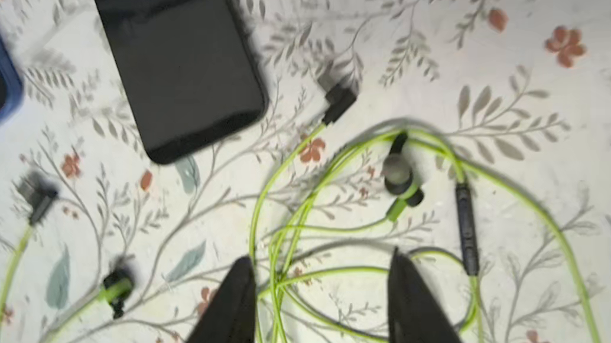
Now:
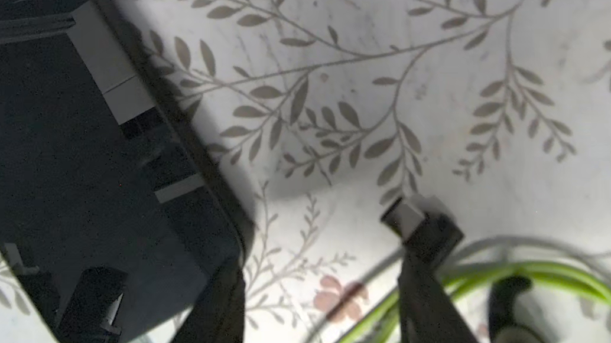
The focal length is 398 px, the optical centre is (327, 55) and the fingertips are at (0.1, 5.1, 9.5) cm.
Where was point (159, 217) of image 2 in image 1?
[220, 86]
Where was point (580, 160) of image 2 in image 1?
[440, 82]
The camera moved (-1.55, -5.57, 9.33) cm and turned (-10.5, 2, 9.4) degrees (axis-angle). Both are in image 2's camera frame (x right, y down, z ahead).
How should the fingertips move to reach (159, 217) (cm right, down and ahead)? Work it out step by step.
In image 1: (220, 86)
Lens distortion: small
Corrected for the turn = (220, 86) rotated by (10.5, -2, -9.4) degrees = (206, 32)
Disparity in y = 32 - 217 = -185 px
Pixels from centre = 32 - 55 = -23 px
Depth = (focal length × move down - pixels from centre × move ahead) / disparity = (398 × (-5.57) - (-23) × 9.33) / (-185) = (-2216.86 - (-214.59)) / (-185) = -2002.27 / (-185) = 10.8 cm
Right of the camera ≈ -4.6 cm
Down from the camera ≈ 4.1 cm
From the fingertips = (right, down, depth) - fingertips = (-4.6, 4.1, 10.8) - (0.1, 5.1, 9.5) = (-4.7, -1.0, 1.3) cm
Between the fingers? no
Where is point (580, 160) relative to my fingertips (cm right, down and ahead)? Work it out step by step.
In image 1: (440, 82)
Lens distortion: small
Corrected for the turn = (440, 82) rotated by (10.5, -2, -9.4) degrees = (423, -9)
Disparity in y = -9 - 160 = -169 px
Pixels from centre = -9 - 55 = -64 px
Depth = (focal length × move down - pixels from centre × move ahead) / disparity = (398 × (-5.57) - (-64) × 9.33) / (-169) = (-2216.86 - (-597.12)) / (-169) = -1619.74 / (-169) = 9.6 cm
Right of the camera = (x - centre x) × depth / focal length = (580 - 327) × 9.6 / 398 = 6.1 cm
Down from the camera = (y - centre y) × depth / focal length = (160 - 55) × 9.6 / 398 = 2.5 cm
From the fingertips = (right, down, depth) - fingertips = (6.1, 2.5, 9.6) - (0.1, 5.1, 9.5) = (6.0, -2.6, 0.1) cm
Between the fingers? no
